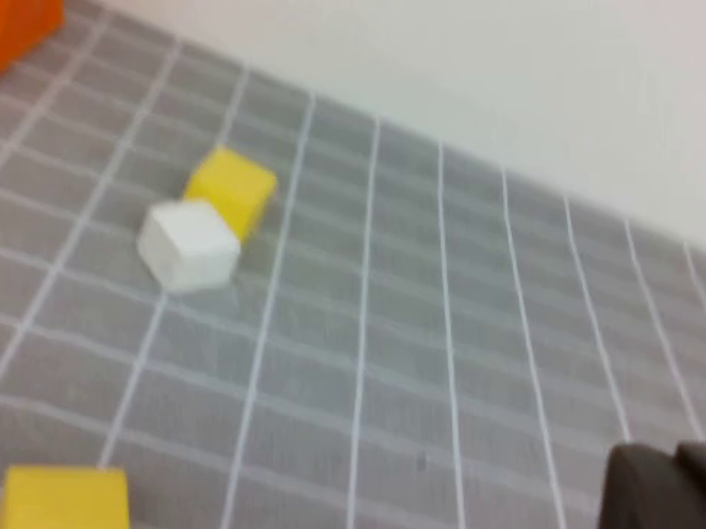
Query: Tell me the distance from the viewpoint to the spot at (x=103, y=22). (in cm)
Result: 58.5 cm, roughly.
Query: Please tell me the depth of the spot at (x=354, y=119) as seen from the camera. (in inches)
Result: It's 24.6 in away.
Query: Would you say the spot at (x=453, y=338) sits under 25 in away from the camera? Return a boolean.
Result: True
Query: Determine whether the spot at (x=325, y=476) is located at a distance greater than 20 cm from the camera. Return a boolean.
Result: True
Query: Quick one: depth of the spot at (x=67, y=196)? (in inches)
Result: It's roughly 17.0 in from the lens.
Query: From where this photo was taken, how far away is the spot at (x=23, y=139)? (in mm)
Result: The spot at (x=23, y=139) sits about 454 mm away.
